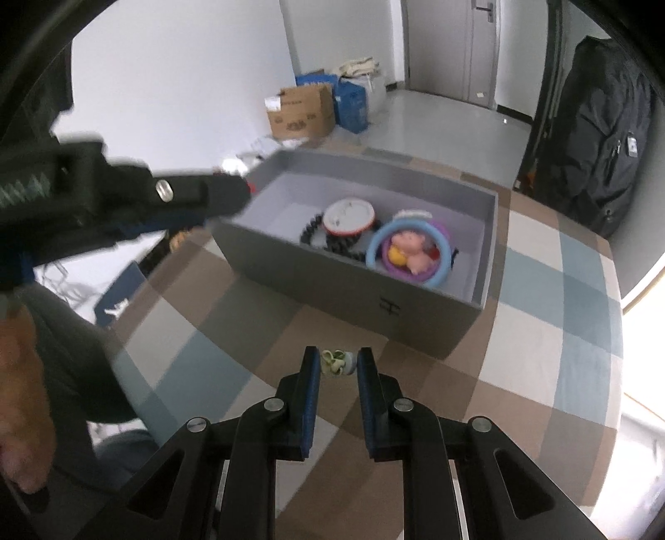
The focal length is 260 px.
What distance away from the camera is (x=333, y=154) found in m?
0.181

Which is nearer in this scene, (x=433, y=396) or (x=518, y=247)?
(x=433, y=396)

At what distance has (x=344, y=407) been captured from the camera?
0.448 feet

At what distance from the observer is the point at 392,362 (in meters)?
0.149

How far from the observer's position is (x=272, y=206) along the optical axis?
8.69 inches

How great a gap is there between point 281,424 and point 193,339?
135 millimetres

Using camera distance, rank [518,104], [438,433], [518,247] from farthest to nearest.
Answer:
[518,104] → [518,247] → [438,433]

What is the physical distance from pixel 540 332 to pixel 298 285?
17.7 cm

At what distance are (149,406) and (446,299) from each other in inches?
8.24

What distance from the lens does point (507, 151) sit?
1.084 meters

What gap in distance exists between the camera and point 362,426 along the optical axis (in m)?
0.129

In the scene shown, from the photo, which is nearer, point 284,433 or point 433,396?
point 284,433

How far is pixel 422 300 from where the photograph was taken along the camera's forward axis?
11.1 centimetres

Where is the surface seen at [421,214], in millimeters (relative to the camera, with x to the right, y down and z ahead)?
(55, -50, 161)

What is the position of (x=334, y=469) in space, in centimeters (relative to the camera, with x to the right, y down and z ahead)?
(-0.3, 9.9, 11.6)

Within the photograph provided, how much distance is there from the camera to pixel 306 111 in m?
0.877

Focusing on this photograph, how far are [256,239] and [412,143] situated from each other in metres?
1.303

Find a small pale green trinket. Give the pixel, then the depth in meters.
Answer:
(335, 362), 0.122 meters
